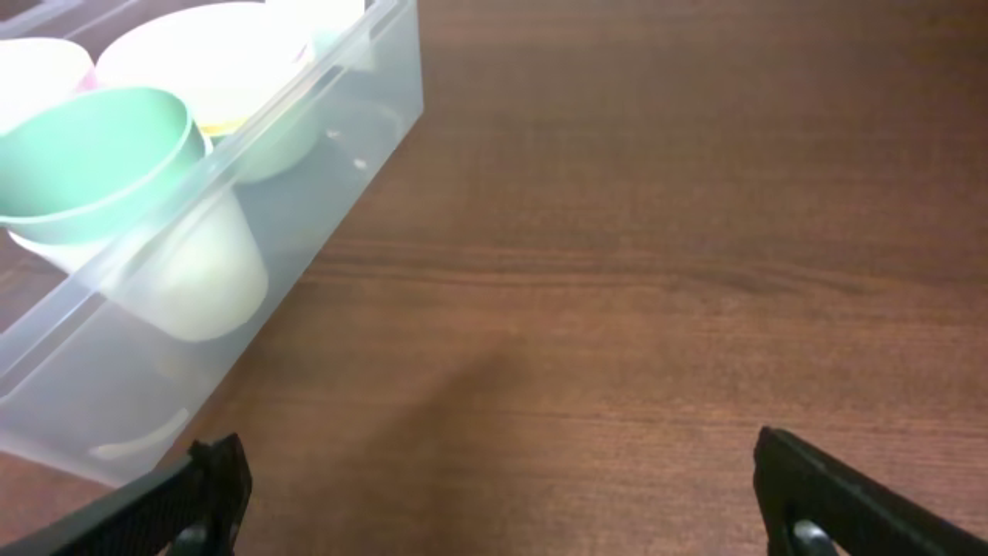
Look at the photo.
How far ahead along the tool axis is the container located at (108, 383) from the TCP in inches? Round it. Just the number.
3

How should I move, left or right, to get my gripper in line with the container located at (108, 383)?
left

